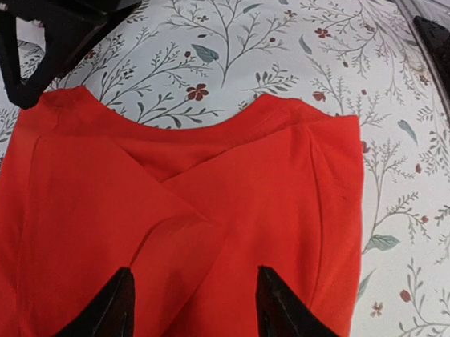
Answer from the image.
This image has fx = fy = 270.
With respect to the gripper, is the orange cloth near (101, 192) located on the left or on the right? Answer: Left
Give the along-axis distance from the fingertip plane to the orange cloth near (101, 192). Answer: 7.7 cm
